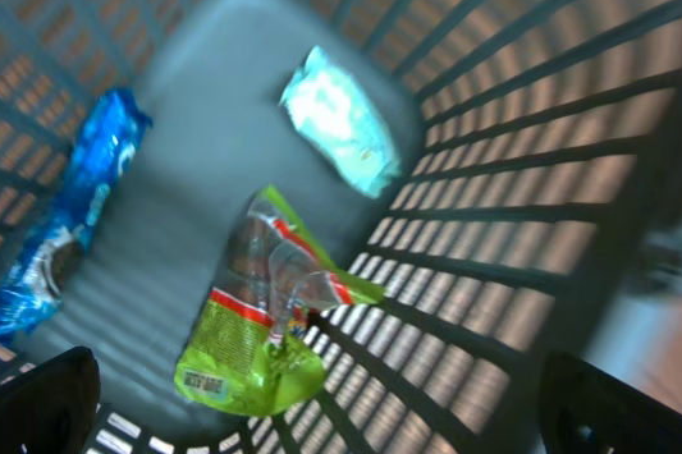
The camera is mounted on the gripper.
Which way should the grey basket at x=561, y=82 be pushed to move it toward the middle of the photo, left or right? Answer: left
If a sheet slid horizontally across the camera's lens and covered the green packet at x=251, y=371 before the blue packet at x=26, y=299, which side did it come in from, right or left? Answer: right
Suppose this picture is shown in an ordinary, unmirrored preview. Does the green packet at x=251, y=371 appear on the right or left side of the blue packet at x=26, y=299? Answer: right
